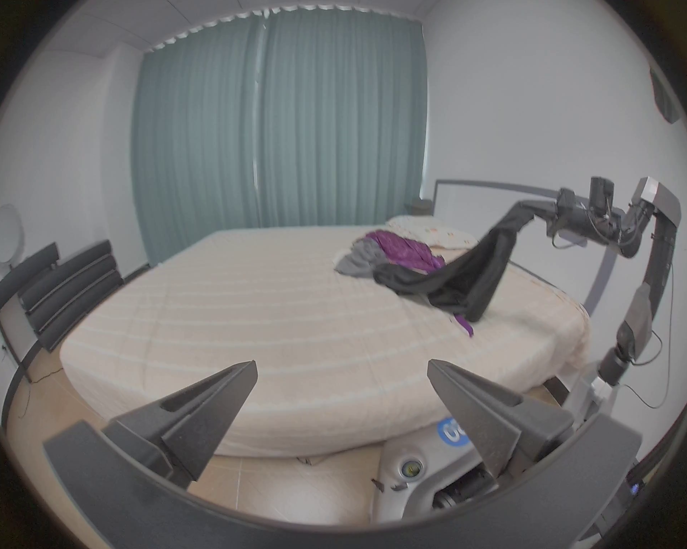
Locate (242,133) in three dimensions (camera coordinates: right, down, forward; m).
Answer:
(-0.944, -1.322, 1.350)

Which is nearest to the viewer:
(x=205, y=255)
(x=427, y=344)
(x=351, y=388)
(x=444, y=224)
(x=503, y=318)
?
(x=351, y=388)

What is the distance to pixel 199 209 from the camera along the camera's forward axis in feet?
5.199

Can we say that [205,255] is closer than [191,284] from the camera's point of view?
No

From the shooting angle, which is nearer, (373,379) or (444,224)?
(373,379)

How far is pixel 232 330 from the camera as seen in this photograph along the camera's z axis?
41.4 cm

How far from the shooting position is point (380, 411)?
0.280 meters

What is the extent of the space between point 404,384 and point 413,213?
5.945ft

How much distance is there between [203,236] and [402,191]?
220.4 cm

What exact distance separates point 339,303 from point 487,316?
45.6 cm

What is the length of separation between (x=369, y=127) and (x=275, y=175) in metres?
1.010

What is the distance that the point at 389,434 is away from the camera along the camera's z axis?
1.008 feet

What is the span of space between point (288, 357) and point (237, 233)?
131.3cm

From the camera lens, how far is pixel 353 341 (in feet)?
1.341

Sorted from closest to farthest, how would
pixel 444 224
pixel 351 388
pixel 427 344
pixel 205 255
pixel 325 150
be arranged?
1. pixel 351 388
2. pixel 427 344
3. pixel 205 255
4. pixel 444 224
5. pixel 325 150

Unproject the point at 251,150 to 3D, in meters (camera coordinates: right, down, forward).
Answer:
(-0.865, -1.162, 1.438)

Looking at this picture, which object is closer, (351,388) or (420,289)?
(351,388)

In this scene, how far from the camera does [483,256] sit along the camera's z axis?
38.6cm

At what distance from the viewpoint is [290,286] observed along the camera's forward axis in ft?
2.045

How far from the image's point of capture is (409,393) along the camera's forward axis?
29.6cm

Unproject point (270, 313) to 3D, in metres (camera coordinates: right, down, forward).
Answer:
(-0.200, 0.107, 0.486)

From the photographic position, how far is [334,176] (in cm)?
165.7

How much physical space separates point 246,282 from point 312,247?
0.468 m
